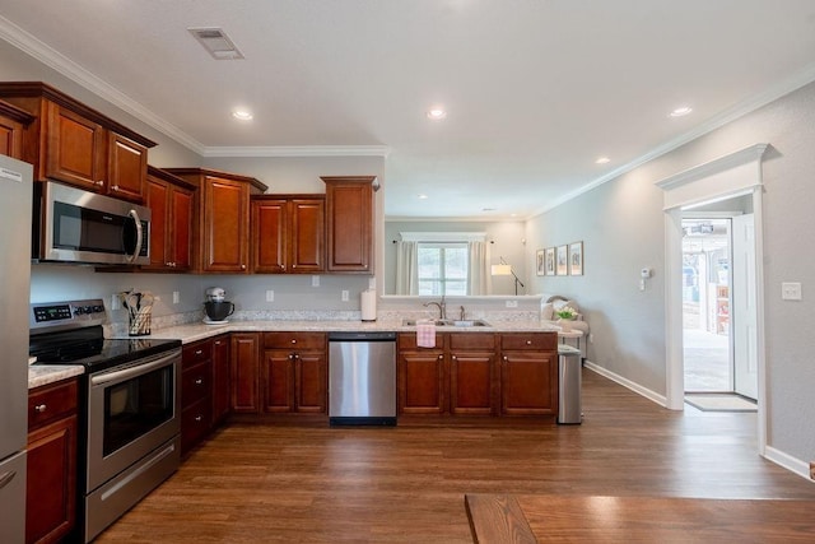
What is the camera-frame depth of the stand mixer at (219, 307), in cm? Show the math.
Edges: (219, 287), (219, 323)
Actual span parallel to the image plane ≈ 34.3 cm
Span in the image = 323 - 287 = 36 px
Focal length ≈ 400 px
Depth = focal length × actual span / span in the image = 400 × 34.3 / 36 = 381.1 cm
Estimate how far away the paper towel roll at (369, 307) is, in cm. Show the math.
Edges: (369, 289), (369, 321)
Actual span parallel to the image plane ≈ 32.9 cm
Span in the image = 321 - 289 = 32 px
Depth = focal length × actual span / span in the image = 400 × 32.9 / 32 = 411.2 cm
